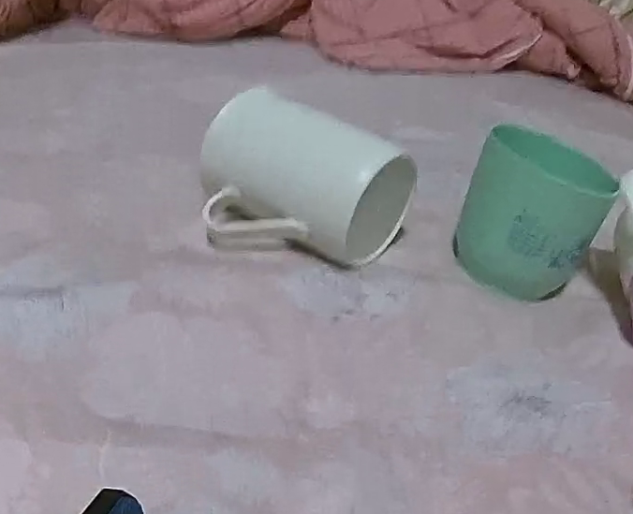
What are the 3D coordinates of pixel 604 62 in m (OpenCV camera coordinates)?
(0.570, -0.416, 1.025)

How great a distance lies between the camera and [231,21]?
2.876 ft

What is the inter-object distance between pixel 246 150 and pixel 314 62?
1.854 feet

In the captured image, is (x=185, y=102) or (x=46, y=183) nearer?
(x=46, y=183)

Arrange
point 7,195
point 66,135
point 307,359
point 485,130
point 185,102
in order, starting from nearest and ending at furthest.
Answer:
point 307,359
point 7,195
point 66,135
point 185,102
point 485,130

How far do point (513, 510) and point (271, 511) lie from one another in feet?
0.28

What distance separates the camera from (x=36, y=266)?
28.0 centimetres

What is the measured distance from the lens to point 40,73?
639 millimetres

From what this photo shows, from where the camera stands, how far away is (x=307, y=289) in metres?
0.30

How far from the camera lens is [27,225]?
0.32 metres

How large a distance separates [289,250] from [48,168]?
20.9cm

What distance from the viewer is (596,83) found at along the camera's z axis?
3.485 ft

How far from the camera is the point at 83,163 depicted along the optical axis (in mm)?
411

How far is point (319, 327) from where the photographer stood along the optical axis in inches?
10.64

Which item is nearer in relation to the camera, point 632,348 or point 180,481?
point 180,481

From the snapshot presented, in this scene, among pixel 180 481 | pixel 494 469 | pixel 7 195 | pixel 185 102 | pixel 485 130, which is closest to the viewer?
pixel 180 481

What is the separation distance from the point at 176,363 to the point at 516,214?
0.20 m

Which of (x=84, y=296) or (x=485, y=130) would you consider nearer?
(x=84, y=296)

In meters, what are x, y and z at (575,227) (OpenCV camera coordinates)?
(0.148, -0.020, 0.309)

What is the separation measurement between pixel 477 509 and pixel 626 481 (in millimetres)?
71

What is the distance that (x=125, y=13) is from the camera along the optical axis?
0.89 m

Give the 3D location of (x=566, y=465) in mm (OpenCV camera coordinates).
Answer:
(99, 82, 204)

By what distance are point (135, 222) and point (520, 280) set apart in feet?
0.77
